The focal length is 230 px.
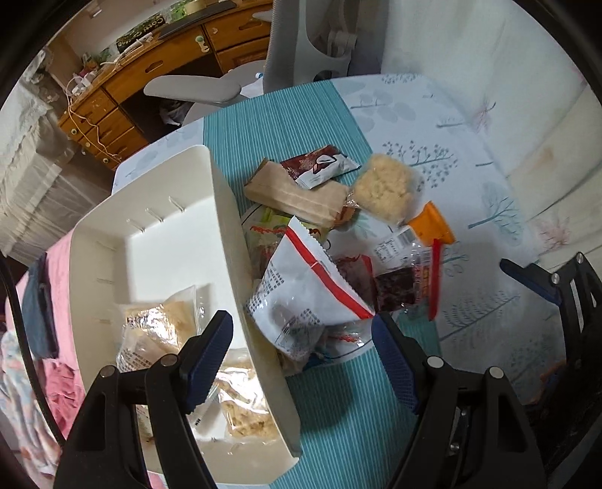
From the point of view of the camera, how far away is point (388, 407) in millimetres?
197

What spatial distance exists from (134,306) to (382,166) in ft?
1.092

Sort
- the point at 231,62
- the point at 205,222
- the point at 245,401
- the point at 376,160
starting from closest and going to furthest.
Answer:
the point at 245,401 → the point at 376,160 → the point at 205,222 → the point at 231,62

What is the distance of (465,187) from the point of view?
0.246 m

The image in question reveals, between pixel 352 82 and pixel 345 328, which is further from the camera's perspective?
pixel 352 82

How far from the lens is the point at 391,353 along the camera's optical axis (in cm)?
9.2

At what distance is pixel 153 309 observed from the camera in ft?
0.708

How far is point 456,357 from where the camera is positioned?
0.655ft

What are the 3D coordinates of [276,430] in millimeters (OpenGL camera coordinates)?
(-22, -170, -178)

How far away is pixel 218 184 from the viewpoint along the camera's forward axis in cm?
19.8

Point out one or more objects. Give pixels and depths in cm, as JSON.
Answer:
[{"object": "tan wrapper", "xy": [297, 196], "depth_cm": 24.5}, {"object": "bin", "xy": [158, 240], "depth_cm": 27.5}, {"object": "brown sachet", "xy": [323, 169], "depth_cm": 24.7}, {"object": "teal ribbed runner", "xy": [285, 124], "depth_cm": 30.1}]

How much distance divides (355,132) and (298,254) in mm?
222

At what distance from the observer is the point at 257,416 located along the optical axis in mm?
181

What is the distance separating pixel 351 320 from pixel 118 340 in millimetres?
315

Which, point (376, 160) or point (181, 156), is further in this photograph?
point (376, 160)

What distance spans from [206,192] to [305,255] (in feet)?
0.584

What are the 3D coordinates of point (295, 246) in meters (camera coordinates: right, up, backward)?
(-0.003, 0.006, -0.172)

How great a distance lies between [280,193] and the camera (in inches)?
9.75
